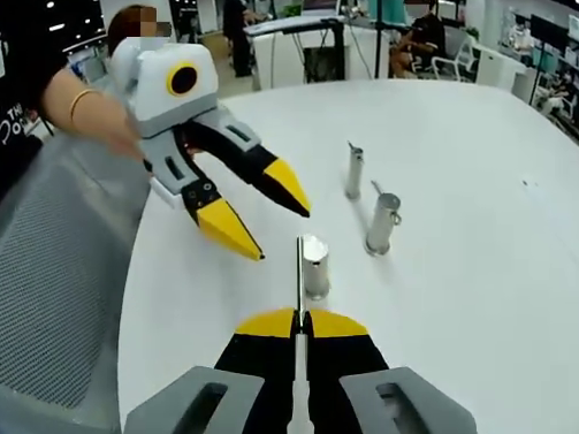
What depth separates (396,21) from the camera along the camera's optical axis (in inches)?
46.41

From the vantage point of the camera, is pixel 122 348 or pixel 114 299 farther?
pixel 114 299

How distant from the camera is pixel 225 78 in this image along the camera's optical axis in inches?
127.76

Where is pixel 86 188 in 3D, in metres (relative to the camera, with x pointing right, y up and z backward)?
(-0.266, 0.033, -0.236)

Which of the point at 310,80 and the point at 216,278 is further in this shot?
the point at 310,80

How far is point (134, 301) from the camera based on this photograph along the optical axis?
0.669ft

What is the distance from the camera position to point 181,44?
0.14m

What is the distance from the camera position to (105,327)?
0.20 metres

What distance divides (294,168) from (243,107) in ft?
0.85

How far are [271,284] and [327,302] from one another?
52mm

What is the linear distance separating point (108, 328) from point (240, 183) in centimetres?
25.0

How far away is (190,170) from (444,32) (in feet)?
8.58

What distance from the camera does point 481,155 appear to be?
310mm

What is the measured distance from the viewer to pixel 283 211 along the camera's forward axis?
0.886ft

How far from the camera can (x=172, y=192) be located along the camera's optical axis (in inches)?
5.86

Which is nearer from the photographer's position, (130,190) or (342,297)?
(342,297)

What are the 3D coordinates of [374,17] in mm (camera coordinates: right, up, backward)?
(630, 1444, -1258)
